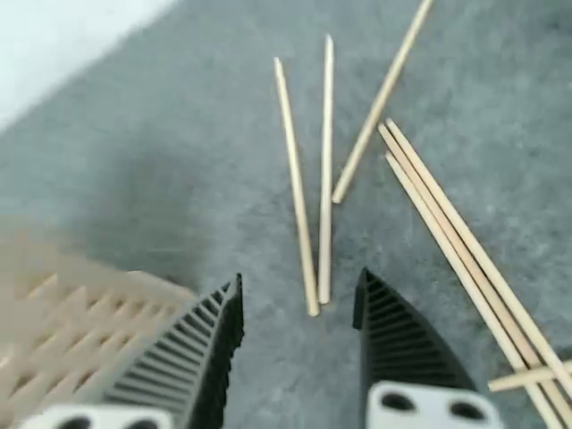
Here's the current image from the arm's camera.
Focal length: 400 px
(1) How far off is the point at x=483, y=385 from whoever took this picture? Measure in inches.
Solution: Roughly 7.6 inches.
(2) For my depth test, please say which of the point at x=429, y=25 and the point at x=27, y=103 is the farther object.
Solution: The point at x=27, y=103.
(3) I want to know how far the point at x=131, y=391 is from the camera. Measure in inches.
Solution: Roughly 3.1 inches.
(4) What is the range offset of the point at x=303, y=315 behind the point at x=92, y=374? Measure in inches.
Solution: Roughly 2.2 inches.
